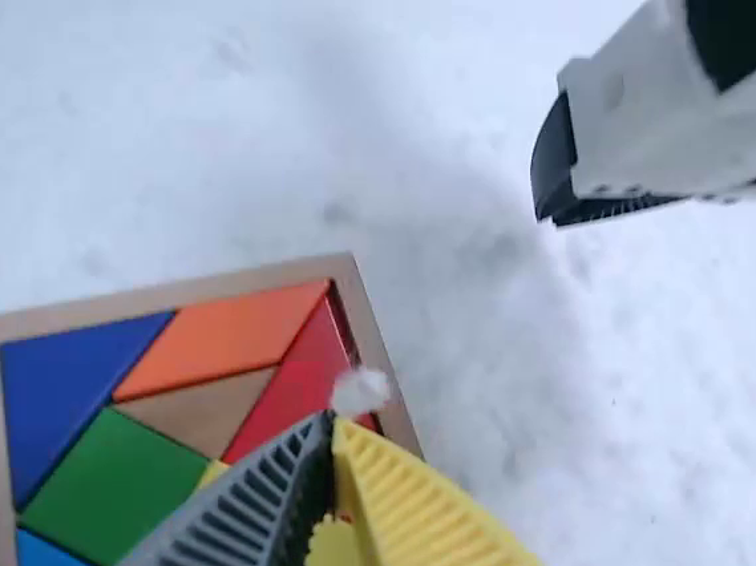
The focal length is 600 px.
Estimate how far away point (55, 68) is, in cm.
22.4
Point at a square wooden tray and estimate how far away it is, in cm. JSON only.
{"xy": [371, 326], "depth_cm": 19.8}
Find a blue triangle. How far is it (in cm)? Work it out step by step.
Position in the image: (63, 380)
Edge pixels: (10, 342), (97, 411)
Span in pixels = sqrt((97 - 10)**2 + (411 - 342)**2) = 111 px
Physical span ~ 3.2 cm
Distance from the camera = focal length * physical span / span in pixels = 600 * 3.2 / 111 = 17.3 cm
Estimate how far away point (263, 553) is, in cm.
8.6
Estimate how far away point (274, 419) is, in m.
0.177
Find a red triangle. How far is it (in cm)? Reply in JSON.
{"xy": [294, 385], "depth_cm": 18.2}
